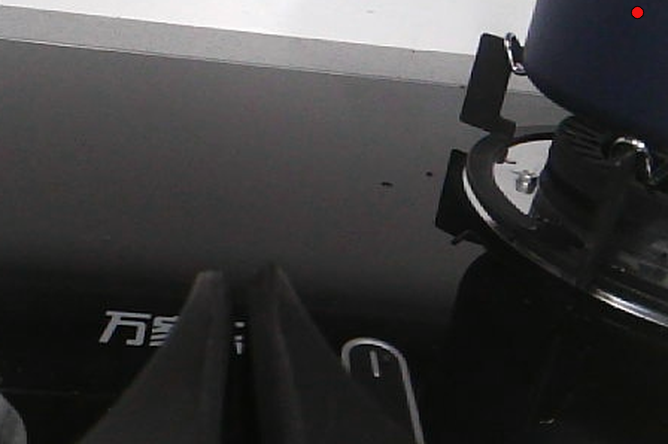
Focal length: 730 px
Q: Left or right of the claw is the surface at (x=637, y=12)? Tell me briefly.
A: Compared with the jaws, the surface at (x=637, y=12) is off to the right.
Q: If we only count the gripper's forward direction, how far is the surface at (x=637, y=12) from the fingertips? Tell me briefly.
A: Looking down the gripper's axis, the fingertips are behind the surface at (x=637, y=12) by 0.156 meters.
